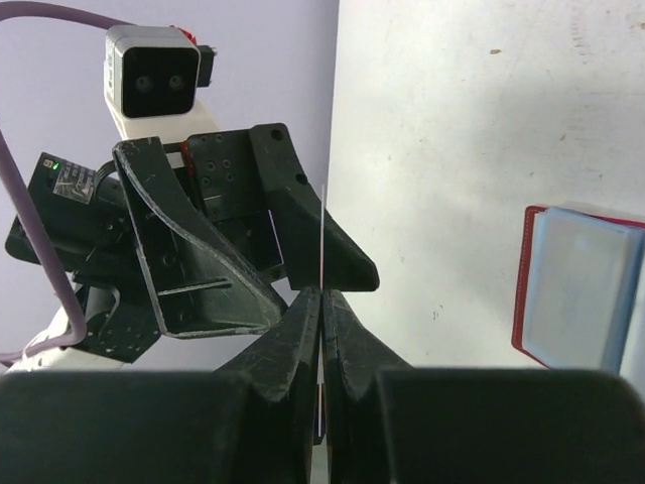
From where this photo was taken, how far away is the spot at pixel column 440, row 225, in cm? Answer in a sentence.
Along the camera's viewing axis, the spot at pixel column 440, row 225 is 41.4 centimetres out.
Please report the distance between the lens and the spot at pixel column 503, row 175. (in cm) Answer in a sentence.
In camera coordinates, the spot at pixel column 503, row 175 has a depth of 32.8 centimetres.
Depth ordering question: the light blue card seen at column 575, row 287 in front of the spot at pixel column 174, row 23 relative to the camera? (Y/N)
Y
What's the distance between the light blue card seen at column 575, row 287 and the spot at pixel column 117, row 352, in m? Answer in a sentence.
The Euclidean distance from the light blue card seen at column 575, row 287 to the spot at pixel column 117, row 352 measures 0.340 metres.
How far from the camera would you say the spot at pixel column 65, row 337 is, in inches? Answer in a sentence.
In camera coordinates, the spot at pixel column 65, row 337 has a depth of 13.6 inches.
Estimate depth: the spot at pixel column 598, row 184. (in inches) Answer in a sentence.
The z-distance from the camera to the spot at pixel column 598, row 184 is 9.9 inches.
